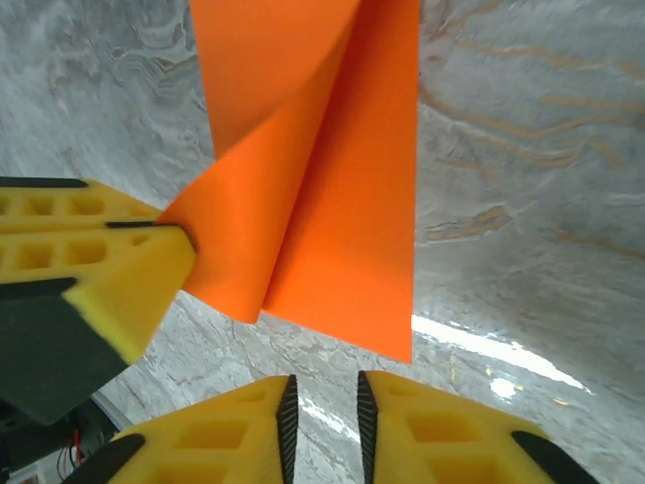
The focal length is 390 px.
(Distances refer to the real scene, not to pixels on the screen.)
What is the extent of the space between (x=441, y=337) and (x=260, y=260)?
64 millimetres

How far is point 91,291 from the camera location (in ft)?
0.325

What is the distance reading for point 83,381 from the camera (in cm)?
11.5

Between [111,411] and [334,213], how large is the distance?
333 mm

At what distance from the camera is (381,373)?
0.088 metres

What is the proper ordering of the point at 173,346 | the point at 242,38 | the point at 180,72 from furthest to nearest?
the point at 173,346 > the point at 180,72 > the point at 242,38

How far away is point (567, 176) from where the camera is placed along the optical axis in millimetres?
91

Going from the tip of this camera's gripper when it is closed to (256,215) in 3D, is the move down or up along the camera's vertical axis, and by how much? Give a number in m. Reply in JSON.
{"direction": "up", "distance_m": 0.044}

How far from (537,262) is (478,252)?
0.015 meters

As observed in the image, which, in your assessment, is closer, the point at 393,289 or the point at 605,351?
the point at 605,351

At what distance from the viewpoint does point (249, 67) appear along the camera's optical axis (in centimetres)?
15.5

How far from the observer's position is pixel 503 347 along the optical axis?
109 millimetres

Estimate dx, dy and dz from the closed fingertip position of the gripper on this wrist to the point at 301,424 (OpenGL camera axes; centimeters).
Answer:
(-1.1, -4.5, -8.1)

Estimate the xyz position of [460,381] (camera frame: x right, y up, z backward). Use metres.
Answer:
(0.041, -0.042, -0.119)

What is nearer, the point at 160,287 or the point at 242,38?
the point at 160,287

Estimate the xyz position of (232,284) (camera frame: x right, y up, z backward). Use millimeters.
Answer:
(-32, -15, -139)

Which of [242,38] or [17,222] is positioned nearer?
[17,222]

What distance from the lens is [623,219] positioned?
86 mm

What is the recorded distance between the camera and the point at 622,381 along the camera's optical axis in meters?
0.091

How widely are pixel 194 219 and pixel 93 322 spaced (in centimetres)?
4.1

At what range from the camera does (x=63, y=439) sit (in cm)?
39.7

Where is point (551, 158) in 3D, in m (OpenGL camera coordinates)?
(0.054, 0.020, -0.093)

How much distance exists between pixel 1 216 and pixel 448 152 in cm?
12.6

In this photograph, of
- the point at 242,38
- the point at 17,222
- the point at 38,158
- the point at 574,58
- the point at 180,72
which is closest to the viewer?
the point at 574,58

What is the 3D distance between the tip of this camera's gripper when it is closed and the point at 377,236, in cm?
5.4

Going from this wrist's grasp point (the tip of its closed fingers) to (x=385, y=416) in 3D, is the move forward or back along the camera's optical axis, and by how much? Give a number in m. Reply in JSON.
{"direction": "back", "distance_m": 0.025}

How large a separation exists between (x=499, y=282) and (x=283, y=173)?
0.069 m
